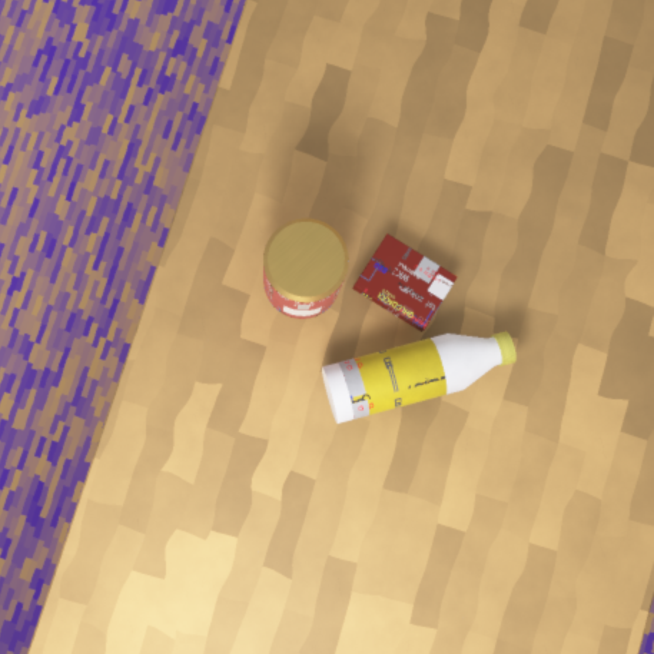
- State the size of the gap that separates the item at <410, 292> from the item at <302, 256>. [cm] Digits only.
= 1.2
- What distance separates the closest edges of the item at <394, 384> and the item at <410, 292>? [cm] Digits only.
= 1.0
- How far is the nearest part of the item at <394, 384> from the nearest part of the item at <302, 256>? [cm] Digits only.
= 5.0
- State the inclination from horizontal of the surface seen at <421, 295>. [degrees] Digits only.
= 0
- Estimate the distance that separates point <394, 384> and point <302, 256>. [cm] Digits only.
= 14.6
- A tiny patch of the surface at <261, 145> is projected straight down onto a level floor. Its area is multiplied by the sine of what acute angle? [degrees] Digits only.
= 90
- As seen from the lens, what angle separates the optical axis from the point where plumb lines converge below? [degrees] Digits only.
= 8
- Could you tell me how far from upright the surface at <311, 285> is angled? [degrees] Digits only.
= 90
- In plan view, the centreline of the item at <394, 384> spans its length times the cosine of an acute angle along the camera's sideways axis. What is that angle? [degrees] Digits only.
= 15
